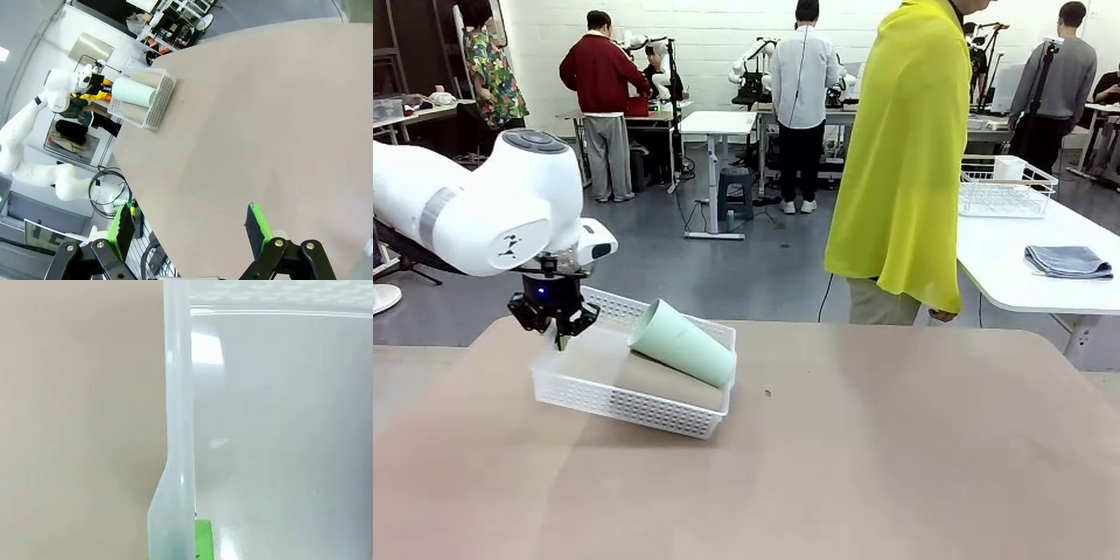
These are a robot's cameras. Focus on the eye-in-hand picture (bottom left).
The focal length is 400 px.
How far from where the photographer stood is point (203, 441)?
0.636ft

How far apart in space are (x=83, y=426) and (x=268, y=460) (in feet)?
0.47

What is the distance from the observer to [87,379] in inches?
10.98

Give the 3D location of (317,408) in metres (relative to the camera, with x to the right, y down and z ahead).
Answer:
(0.067, -0.006, 0.198)

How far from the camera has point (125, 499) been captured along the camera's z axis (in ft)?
0.93

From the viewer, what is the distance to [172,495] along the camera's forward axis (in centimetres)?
11.9

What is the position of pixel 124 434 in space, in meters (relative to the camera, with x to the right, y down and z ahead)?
(-0.043, 0.010, 0.278)

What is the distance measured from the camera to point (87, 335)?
0.903ft

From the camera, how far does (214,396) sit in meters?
0.19

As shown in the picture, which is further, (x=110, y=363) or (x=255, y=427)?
(x=110, y=363)

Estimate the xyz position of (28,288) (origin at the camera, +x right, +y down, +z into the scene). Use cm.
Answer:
(-12.0, -10.2, 28.0)

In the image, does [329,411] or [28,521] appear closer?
[329,411]

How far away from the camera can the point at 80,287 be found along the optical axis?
0.27m

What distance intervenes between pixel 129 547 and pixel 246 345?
0.18 metres

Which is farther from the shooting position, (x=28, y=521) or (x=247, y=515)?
(x=28, y=521)

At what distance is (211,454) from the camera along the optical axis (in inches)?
7.70

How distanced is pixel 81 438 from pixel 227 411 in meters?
0.13

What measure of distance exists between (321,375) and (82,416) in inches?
6.64

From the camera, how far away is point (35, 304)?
0.28 m

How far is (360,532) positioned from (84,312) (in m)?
0.23

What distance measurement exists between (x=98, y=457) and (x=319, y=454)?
0.16 m
